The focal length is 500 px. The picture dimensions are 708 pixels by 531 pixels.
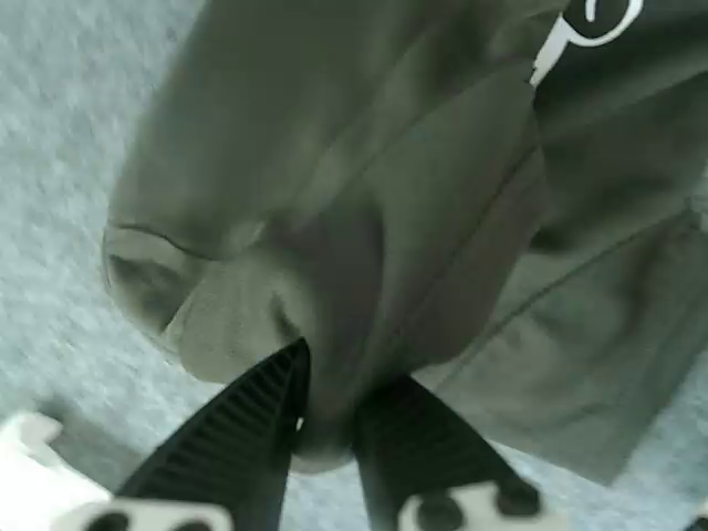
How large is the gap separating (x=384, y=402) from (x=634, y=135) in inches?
4.07

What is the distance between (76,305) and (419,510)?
184mm

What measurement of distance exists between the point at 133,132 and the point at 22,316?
0.096m

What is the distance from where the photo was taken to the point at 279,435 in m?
0.099

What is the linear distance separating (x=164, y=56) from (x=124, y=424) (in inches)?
6.32

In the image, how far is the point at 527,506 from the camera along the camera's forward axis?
74 millimetres

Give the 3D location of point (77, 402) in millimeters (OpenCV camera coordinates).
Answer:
(-120, 64, 228)

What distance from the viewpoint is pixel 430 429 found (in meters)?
0.095

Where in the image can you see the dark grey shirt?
[365, 200]

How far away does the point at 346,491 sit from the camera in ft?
0.760

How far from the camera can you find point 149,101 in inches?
6.90

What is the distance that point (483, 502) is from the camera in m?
0.074

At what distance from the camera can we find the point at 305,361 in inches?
4.82

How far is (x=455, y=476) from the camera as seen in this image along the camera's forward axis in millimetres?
83

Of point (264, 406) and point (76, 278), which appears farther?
point (76, 278)

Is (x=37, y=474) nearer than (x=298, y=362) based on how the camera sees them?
No

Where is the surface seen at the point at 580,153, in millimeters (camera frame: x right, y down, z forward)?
(67, -31, 145)
